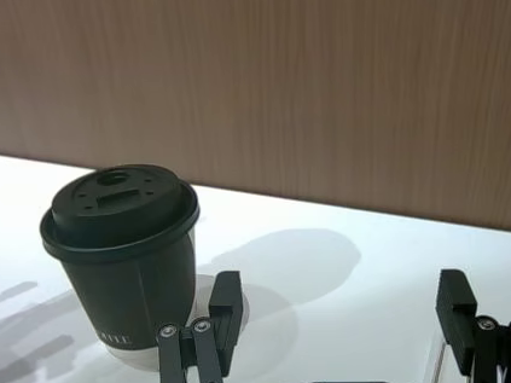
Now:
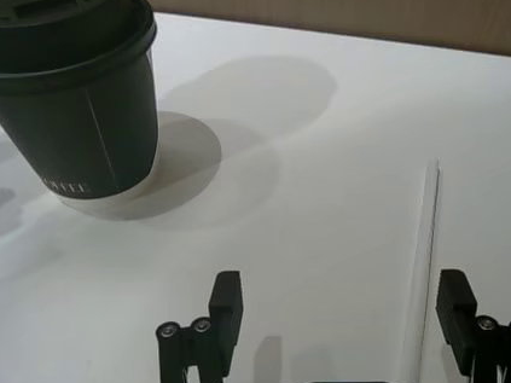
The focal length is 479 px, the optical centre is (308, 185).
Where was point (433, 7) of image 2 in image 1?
[450, 191]
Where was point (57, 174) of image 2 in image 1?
[108, 328]
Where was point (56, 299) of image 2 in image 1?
out of view
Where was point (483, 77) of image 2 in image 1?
[500, 254]
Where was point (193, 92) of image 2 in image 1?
[235, 259]
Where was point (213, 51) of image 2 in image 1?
[258, 223]
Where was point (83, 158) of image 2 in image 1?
[129, 315]
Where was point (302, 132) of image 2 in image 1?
[323, 299]
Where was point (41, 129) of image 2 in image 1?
[100, 290]
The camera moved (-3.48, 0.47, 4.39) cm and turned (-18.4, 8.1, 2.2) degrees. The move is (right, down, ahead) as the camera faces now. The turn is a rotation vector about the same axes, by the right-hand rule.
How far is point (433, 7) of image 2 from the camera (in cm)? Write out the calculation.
Match in image 1: (450, 191)
Lens distortion: small
Corrected for the turn = (450, 191) rotated by (18.4, -8.1, -2.2) degrees = (381, 30)
Shift in x = 381 − 433 = -52 px
Pixels from centre = 381 − 308 = 73 px
Depth = (focal length × move right − pixels from centre × move ahead) ÷ shift = (479 × (-3.48) − 73 × 4.39) ÷ (-52) = (-1666.92 − 320.47) ÷ (-52) = -1987.39 ÷ (-52) = 38.2 cm
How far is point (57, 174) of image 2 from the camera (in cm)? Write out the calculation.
Match in image 1: (108, 328)
Lens distortion: small
Corrected for the turn = (108, 328) rotated by (18.4, -8.1, -2.2) degrees = (37, 183)
Shift in x = 37 − 57 = -20 px
Pixels from centre = 37 − 308 = -271 px
Depth = (focal length × move right − pixels from centre × move ahead) ÷ shift = (479 × (-3.48) − (-271) × 4.39) ÷ (-20) = (-1666.92 − (-1189.69)) ÷ (-20) = -477.23 ÷ (-20) = 23.9 cm
